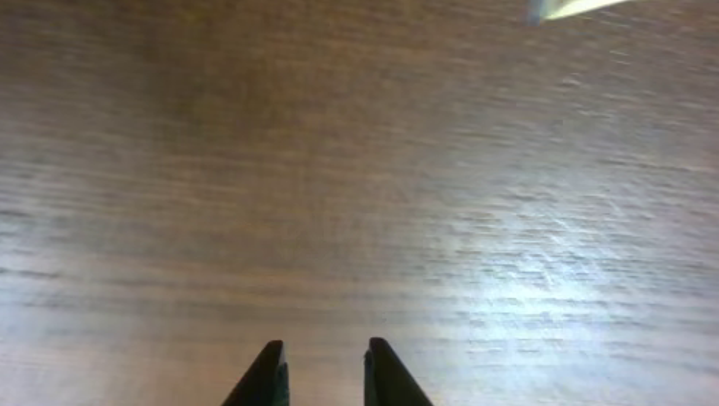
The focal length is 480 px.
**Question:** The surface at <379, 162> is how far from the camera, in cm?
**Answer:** 11.8cm

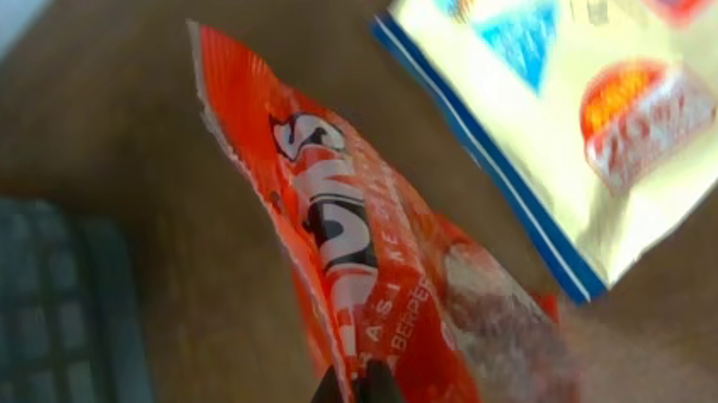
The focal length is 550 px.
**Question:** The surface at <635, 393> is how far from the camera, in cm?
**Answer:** 19.5cm

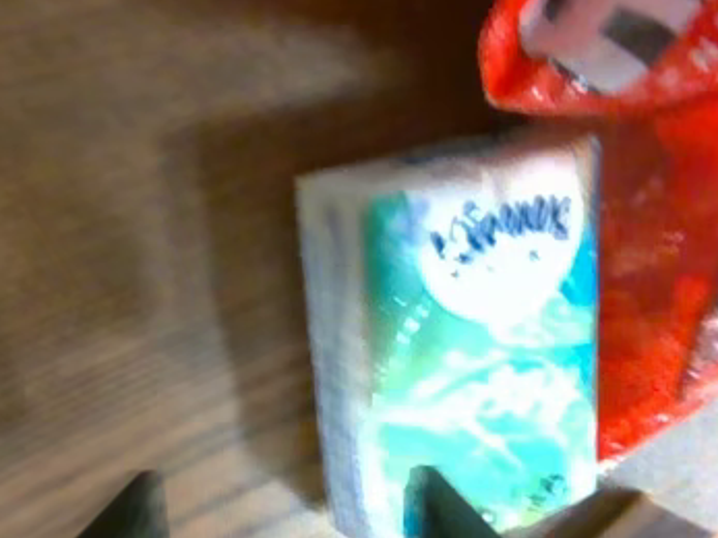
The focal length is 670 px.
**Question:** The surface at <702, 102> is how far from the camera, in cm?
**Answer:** 11.2cm

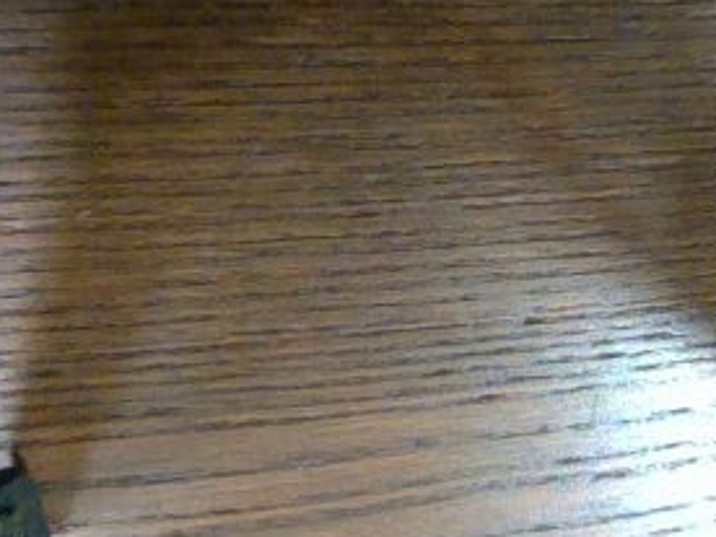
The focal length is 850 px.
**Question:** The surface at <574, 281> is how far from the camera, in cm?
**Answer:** 9.3cm

